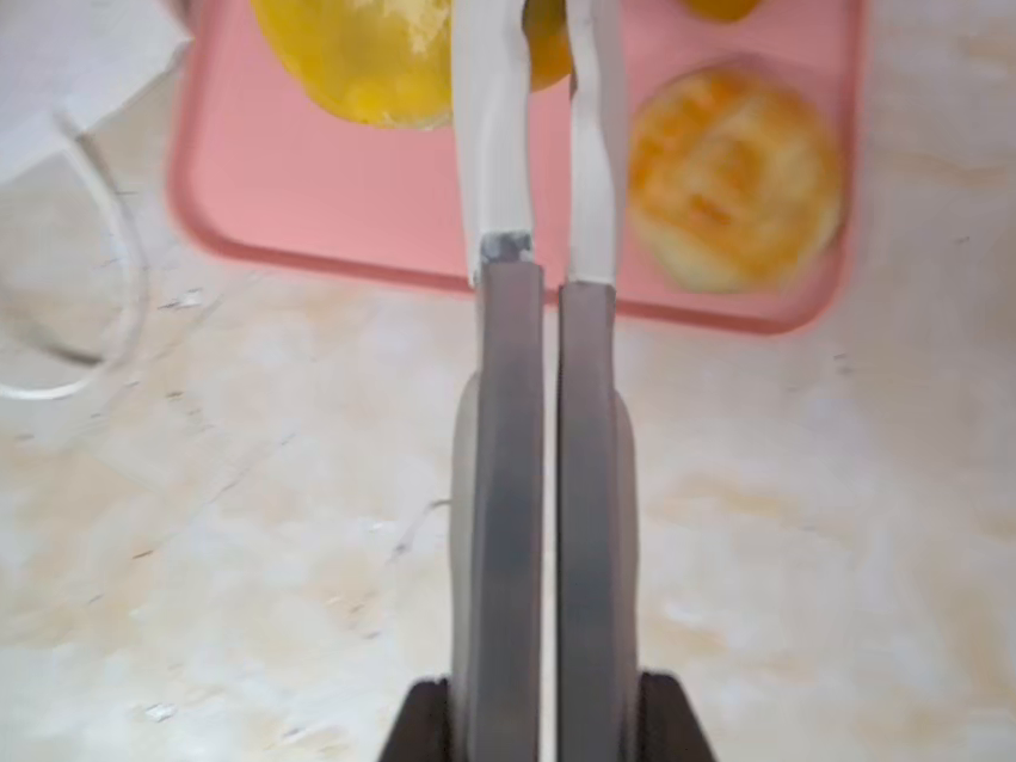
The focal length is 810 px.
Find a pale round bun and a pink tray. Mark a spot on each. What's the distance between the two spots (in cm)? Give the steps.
Pale round bun: pixel (738, 166), depth ≈ 27.1 cm
Pink tray: pixel (291, 186), depth ≈ 32.2 cm
Difference across the image ≈ 16.5 cm
Depth difference = 32.2 − 27.1 = 5.1 cm
Total distance = √(difference across the image² + depth difference²) = √(16.5² + 5.1²) = 17.3 cm
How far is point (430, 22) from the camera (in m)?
0.155
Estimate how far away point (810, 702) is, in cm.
29.0
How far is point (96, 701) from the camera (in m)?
0.294
